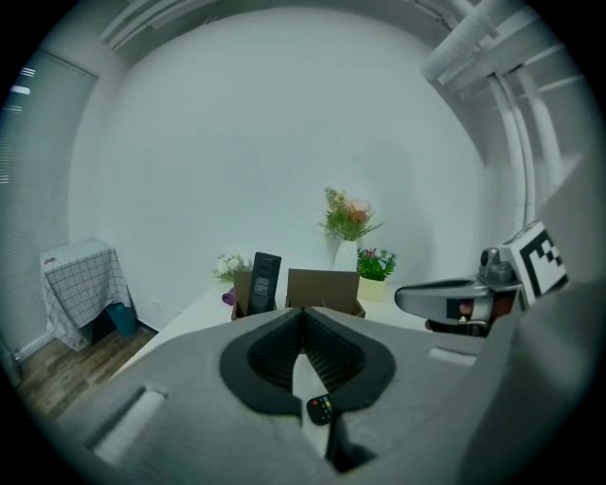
1. The surface at (337,279) is it farther from camera than the surface at (216,219)?
nope
2. Measure how far the surface at (216,219) and the surface at (190,175) are from each other. (Unit: cm) Round it. Reply in plain English.
About 25 centimetres.
3. What depth does the camera see the surface at (246,170) at (cm)? Round it. Reply in plain English.
52 centimetres from the camera.
4. Can you tell how far the surface at (377,170) is from the camera (cm)? Round it. Reply in plain English.
It's about 52 centimetres away.
